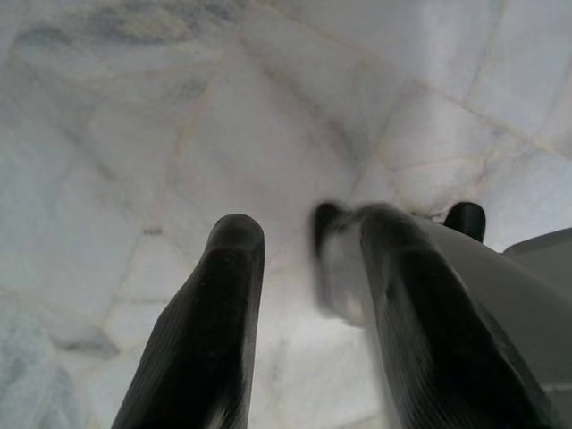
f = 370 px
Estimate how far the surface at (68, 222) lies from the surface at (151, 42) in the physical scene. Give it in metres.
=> 0.345 meters.
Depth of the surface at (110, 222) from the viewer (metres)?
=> 0.639 meters.
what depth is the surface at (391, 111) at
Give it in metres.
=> 0.632 meters.
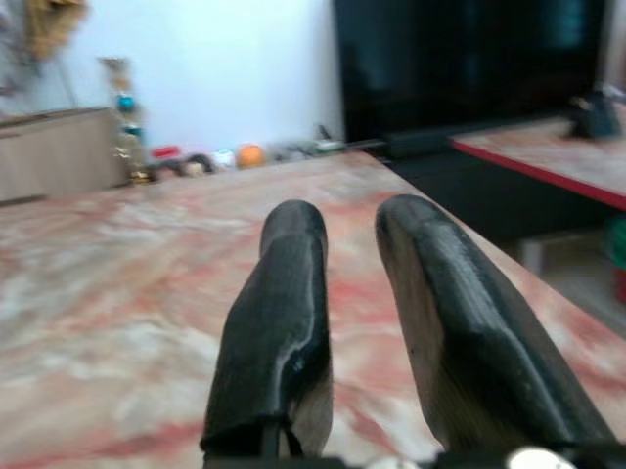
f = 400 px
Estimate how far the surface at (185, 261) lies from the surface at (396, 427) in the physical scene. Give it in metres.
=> 0.332 meters.
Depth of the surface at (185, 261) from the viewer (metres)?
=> 0.474 meters.
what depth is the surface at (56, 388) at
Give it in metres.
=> 0.290 meters.
